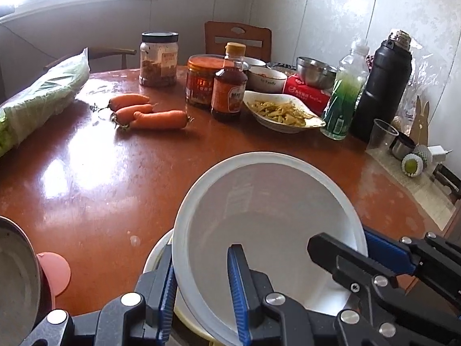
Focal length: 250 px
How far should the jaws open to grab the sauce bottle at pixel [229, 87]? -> Around 58 millimetres across.
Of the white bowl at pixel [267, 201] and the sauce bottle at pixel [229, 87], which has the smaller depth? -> The white bowl is nearer.
